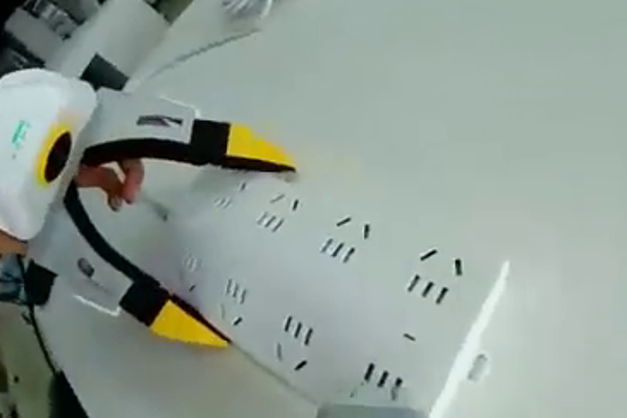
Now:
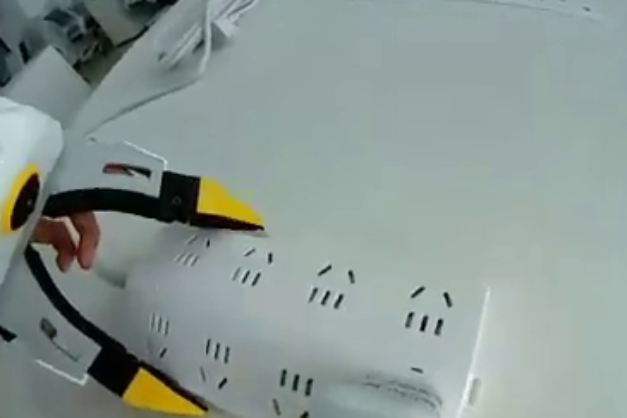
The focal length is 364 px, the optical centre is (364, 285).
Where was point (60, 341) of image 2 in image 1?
[97, 278]
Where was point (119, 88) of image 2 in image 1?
[186, 31]
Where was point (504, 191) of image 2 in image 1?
[550, 164]
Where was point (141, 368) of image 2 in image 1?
[169, 302]
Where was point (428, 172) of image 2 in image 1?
[473, 135]
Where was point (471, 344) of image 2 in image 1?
[477, 325]
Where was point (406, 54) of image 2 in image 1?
[469, 9]
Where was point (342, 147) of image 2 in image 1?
[390, 101]
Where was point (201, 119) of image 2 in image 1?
[260, 65]
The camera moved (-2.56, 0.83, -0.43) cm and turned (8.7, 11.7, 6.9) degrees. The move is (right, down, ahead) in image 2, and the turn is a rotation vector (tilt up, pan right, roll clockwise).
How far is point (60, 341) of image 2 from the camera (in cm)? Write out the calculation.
Same point in image 1: (97, 278)
Lens distortion: too large to triangulate
Estimated depth ≈ 12.1 cm
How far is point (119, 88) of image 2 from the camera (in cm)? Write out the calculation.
Same point in image 1: (186, 31)
Lens distortion: too large to triangulate
Estimated depth ≈ 37.4 cm
